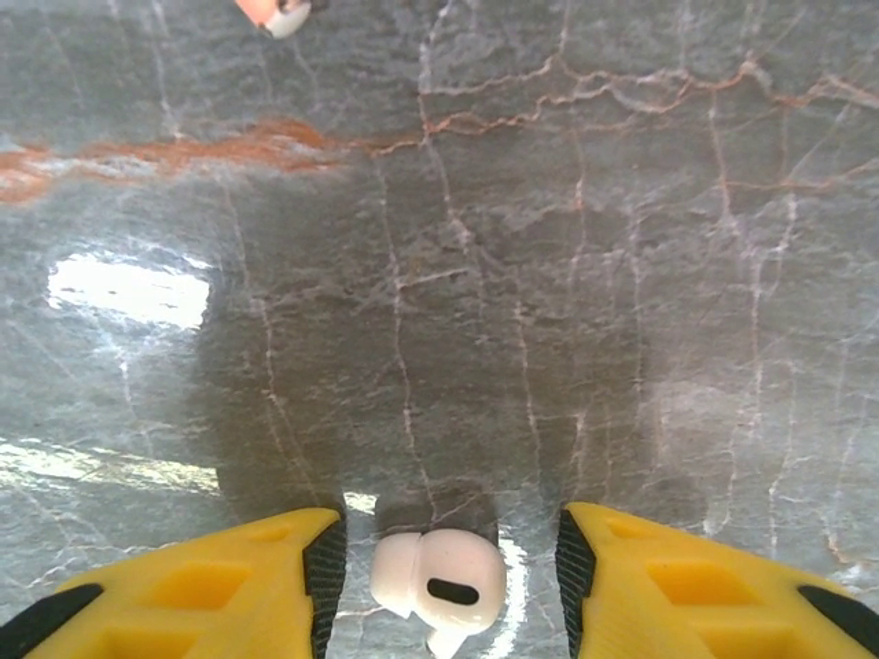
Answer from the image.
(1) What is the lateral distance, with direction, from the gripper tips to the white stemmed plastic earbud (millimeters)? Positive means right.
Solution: -2
